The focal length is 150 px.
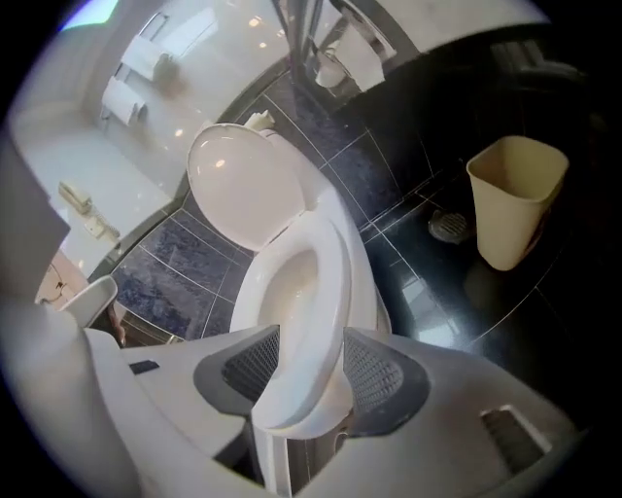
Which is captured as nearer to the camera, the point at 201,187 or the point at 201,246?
the point at 201,187

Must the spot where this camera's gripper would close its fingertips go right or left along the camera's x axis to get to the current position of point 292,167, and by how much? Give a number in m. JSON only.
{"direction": "left", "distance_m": 0.049}

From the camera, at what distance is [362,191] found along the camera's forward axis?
0.681m

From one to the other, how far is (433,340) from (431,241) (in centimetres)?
37.7

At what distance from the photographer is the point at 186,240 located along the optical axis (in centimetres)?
58.7

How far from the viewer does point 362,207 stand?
2.425 feet

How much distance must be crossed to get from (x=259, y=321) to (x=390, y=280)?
1.645 ft

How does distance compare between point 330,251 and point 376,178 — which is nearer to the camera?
point 330,251

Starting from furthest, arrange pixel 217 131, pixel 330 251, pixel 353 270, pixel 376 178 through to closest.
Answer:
pixel 376 178
pixel 217 131
pixel 330 251
pixel 353 270

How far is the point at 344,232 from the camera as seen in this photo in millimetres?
271

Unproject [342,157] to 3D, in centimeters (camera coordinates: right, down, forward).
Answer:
(13.7, -43.7, 57.4)

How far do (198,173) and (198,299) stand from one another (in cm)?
48.8

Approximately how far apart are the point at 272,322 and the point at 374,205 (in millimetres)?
731

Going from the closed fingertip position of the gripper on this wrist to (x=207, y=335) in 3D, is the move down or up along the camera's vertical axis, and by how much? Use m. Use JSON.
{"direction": "down", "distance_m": 0.260}

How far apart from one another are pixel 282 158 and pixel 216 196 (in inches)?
10.54

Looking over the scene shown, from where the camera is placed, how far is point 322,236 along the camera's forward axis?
28.9cm

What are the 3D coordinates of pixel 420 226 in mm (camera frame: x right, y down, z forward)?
(489, -132, 568)

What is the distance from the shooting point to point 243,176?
401 mm

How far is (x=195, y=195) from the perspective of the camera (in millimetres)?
427

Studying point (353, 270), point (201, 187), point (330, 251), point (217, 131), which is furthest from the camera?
point (201, 187)

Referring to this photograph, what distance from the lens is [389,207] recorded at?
2.433 feet

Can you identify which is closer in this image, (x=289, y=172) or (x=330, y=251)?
(x=330, y=251)

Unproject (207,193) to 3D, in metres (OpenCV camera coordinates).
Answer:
(-0.366, -0.219, 0.429)

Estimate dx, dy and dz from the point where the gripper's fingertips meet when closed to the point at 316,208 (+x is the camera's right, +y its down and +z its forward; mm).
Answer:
(21, -193, 322)

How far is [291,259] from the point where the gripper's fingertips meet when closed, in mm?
322

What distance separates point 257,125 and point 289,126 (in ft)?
0.477

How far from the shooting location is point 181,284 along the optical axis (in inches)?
18.84
